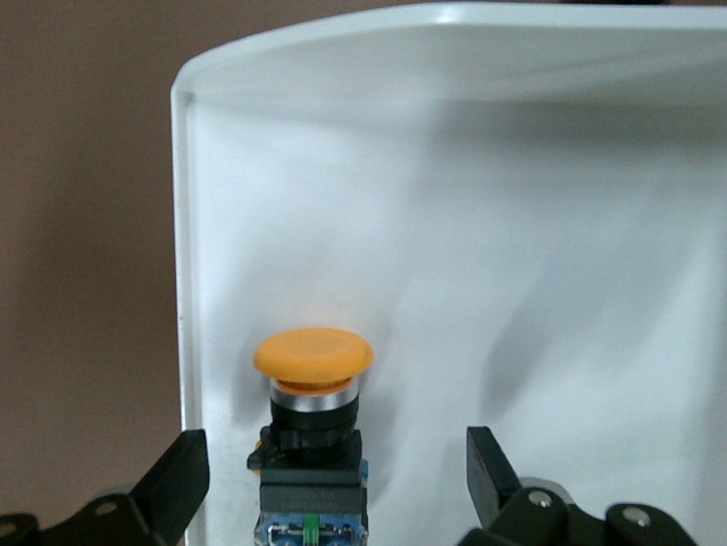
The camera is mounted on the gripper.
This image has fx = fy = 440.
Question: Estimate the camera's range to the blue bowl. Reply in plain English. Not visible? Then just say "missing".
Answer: missing

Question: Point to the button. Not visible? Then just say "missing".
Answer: [312, 428]

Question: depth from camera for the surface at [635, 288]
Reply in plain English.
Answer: 7.5 in, roughly.

